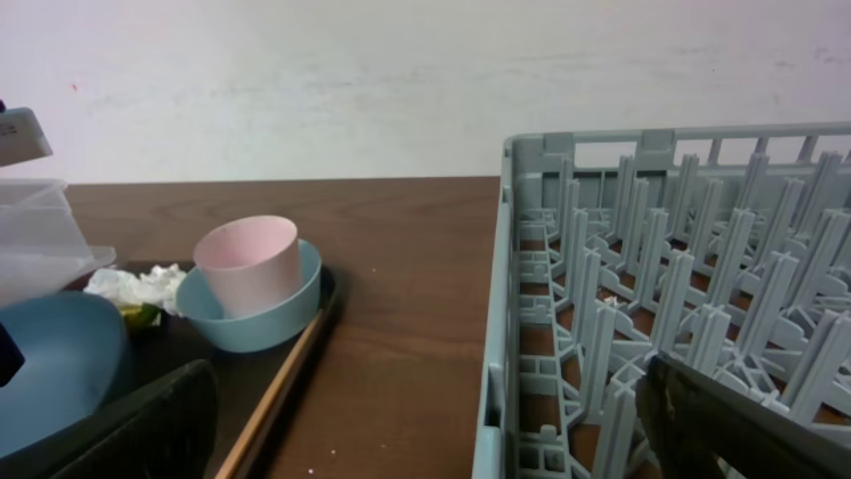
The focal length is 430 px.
the light-blue bowl @ <253, 333> lateral position vs fingertips: 0.127m left
